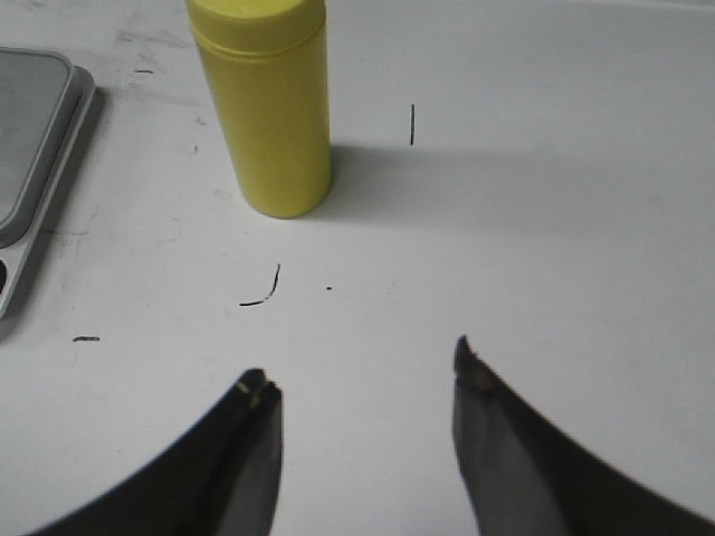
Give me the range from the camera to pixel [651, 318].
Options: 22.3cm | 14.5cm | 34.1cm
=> 34.1cm
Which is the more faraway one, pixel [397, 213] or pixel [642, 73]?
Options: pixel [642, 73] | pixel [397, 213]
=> pixel [642, 73]
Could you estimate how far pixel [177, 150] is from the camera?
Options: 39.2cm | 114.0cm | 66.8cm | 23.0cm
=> 39.2cm
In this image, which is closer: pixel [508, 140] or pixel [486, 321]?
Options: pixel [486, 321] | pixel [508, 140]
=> pixel [486, 321]
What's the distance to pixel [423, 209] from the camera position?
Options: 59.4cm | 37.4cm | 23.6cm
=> 37.4cm
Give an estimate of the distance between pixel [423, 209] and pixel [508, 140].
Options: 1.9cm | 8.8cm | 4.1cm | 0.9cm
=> 8.8cm
